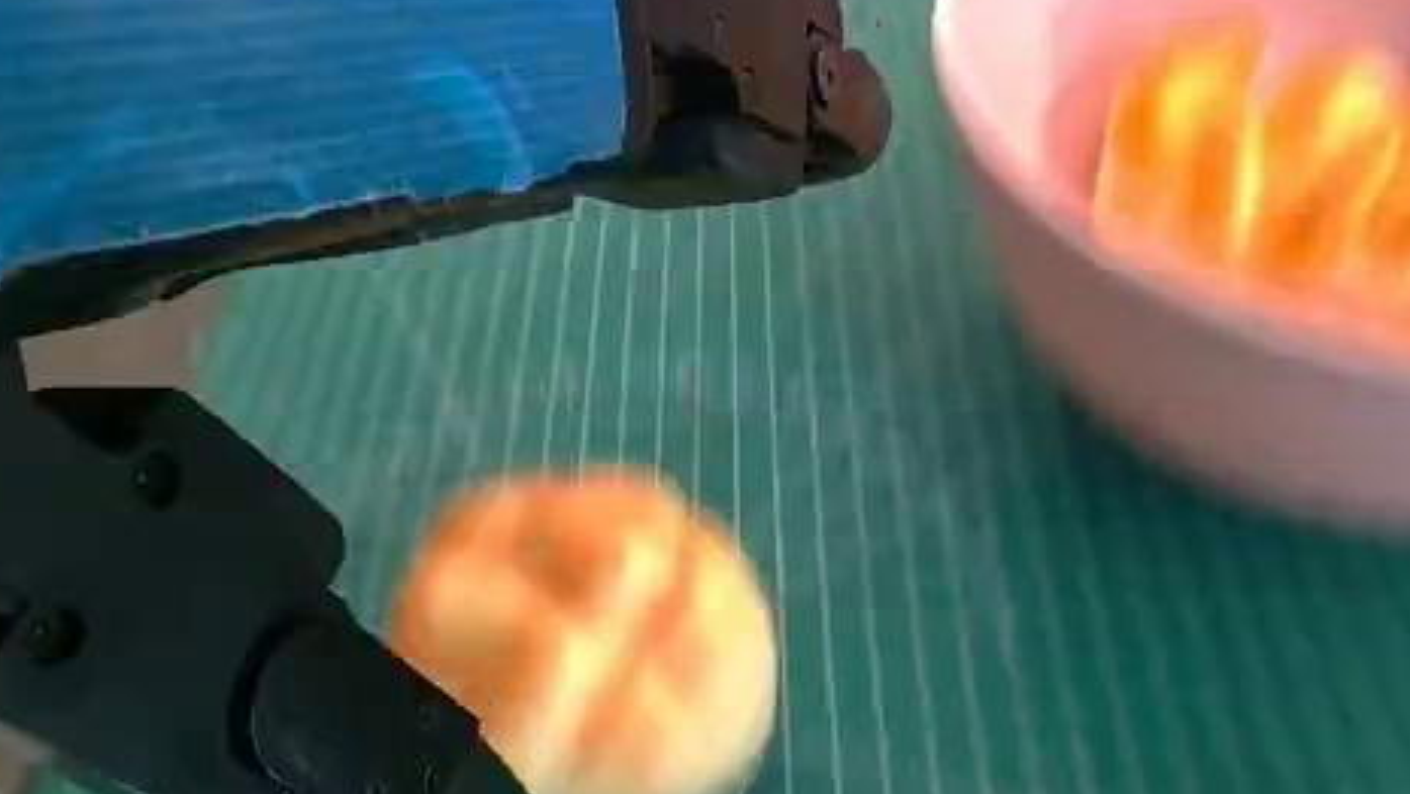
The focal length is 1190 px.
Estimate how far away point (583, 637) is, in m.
0.21
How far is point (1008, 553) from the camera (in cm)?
27.0
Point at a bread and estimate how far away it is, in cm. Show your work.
Position in the image: (583, 610)
Opposite edges: (475, 491), (733, 792)
Size in pixels = √((733 - 475)² + (792 - 491)²) = 396 px
Actual size ≈ 7.7 cm
Distance from the camera = focal length × actual size / size in pixels = 1190 × 7.7 / 396 = 23.1 cm
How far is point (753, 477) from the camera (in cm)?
29.3
